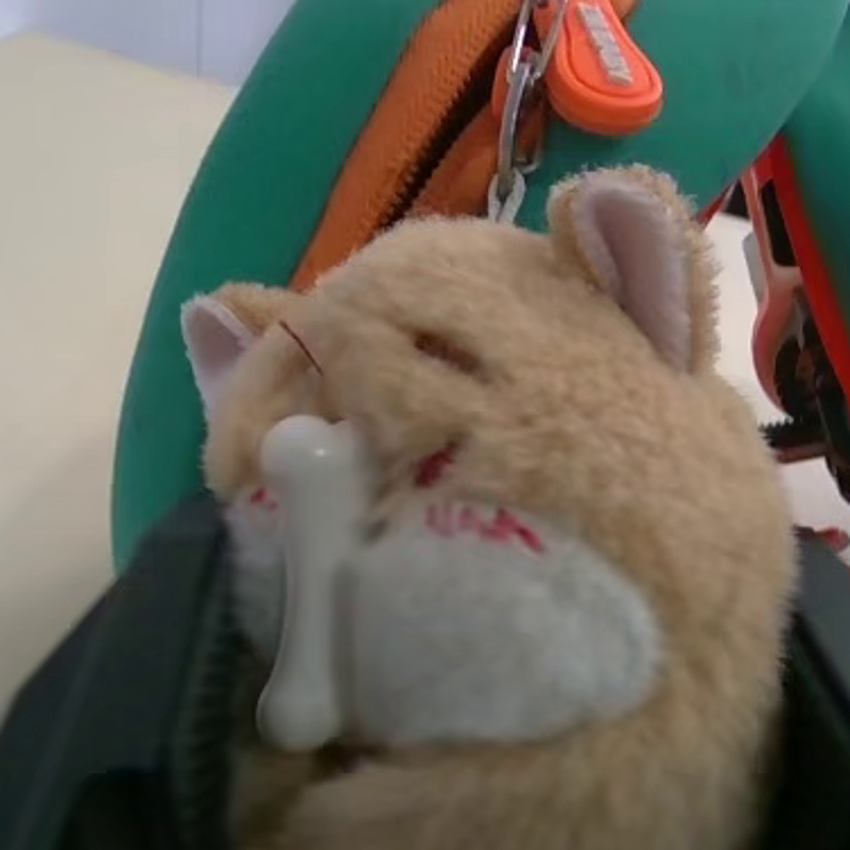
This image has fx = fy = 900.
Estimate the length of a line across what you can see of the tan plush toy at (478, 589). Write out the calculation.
True size ≈ 4.6 cm
Edge pixels: (239, 611), (795, 560)
Size in the image = sqrt((795 - 239)^2 + (611 - 560)^2) = 558 px
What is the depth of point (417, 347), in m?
0.078
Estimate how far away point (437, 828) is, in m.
0.065
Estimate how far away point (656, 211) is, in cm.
7.5
